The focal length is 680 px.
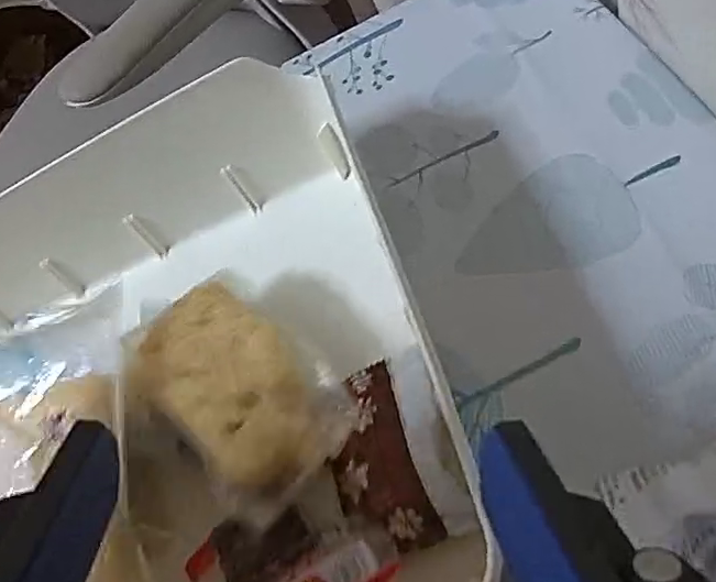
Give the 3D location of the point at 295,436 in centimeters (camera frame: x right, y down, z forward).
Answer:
(-2.3, 5.5, 25.0)

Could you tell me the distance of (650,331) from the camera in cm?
25.3

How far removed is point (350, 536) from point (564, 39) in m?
0.277

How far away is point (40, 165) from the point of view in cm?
78.9

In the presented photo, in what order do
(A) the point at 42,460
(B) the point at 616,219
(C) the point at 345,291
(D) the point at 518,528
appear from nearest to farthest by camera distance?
1. (D) the point at 518,528
2. (A) the point at 42,460
3. (B) the point at 616,219
4. (C) the point at 345,291

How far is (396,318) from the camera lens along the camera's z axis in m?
0.292

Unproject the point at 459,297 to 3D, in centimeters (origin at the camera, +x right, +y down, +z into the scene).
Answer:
(4.4, 0.3, 29.1)

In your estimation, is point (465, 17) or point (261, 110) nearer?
point (261, 110)

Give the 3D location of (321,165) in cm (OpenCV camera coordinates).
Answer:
(-1.8, -6.3, 33.7)

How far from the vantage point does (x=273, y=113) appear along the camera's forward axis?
1.005ft

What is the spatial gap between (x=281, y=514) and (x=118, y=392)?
0.078 m

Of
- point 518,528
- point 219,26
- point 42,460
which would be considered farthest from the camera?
point 219,26

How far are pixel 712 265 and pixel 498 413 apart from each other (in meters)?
0.110

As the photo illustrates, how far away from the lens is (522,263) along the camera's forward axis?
28.8 cm

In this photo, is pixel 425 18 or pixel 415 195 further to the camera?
pixel 425 18

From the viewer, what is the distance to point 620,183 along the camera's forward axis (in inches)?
11.38

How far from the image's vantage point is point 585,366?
257mm

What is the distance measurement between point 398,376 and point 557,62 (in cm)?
19.1

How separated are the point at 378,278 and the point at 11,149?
74.1 cm

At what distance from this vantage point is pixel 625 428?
239mm

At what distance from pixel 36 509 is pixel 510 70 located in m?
0.325

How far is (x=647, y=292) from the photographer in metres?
0.261

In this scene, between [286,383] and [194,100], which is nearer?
[286,383]
